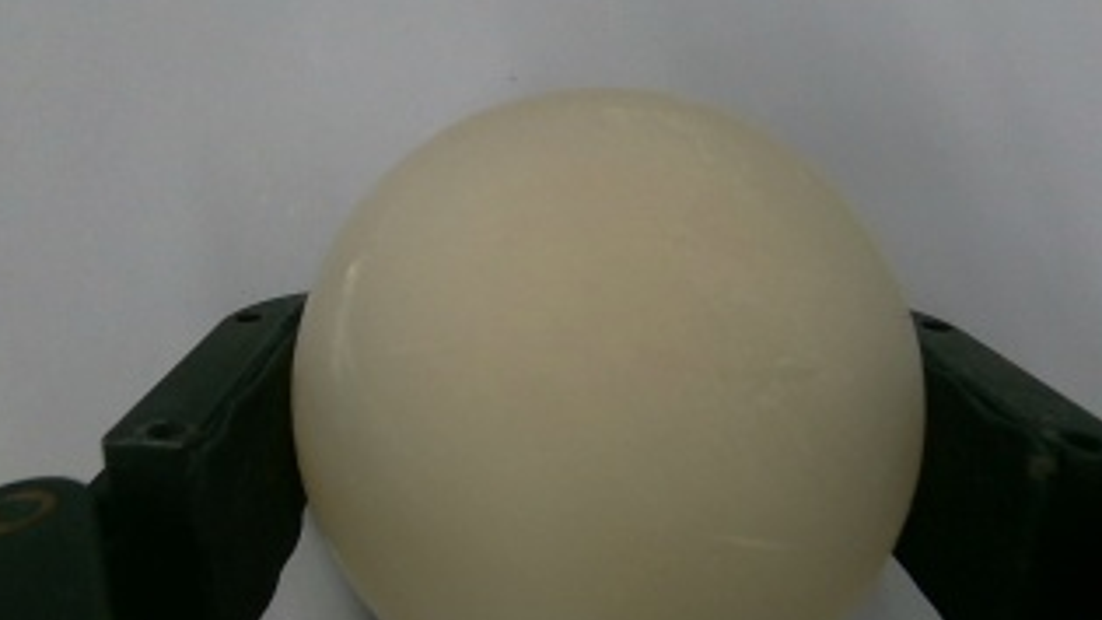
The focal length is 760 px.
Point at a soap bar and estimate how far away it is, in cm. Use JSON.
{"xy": [610, 362], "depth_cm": 6.9}
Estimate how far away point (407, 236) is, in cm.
7.5
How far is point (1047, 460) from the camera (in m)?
0.065
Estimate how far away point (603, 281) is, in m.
0.071
